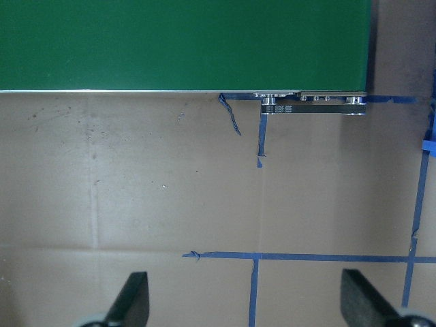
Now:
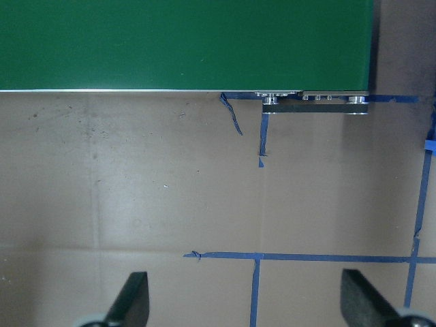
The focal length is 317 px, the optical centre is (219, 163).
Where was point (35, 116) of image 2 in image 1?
[35, 116]
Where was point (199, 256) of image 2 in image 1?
[198, 256]
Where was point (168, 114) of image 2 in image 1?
[167, 114]
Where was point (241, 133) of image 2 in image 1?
[240, 134]
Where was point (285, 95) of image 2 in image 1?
[284, 95]
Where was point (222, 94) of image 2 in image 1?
[221, 94]
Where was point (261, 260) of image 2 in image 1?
[260, 260]
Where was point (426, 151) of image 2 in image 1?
[423, 151]
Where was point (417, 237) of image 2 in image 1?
[415, 237]
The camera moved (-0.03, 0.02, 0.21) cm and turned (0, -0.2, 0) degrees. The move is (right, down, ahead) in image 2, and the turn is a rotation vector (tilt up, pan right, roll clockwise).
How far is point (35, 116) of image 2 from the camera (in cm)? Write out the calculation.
Same point in image 1: (35, 116)
Lens distortion: small
Corrected for the turn = (35, 116) rotated by (0, 0.2, 0) degrees = (36, 116)
Disparity in x = 36 − 35 = 1 px, too small to triangulate
Depth by eye ≈ 45.8 cm
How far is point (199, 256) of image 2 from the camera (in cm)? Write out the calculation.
Same point in image 1: (198, 256)
Lens distortion: small
Corrected for the turn = (198, 256) rotated by (0, 0.2, 0) degrees = (199, 256)
Disparity in x = 199 − 199 = 0 px, too small to triangulate
Depth by eye ≈ 48.9 cm
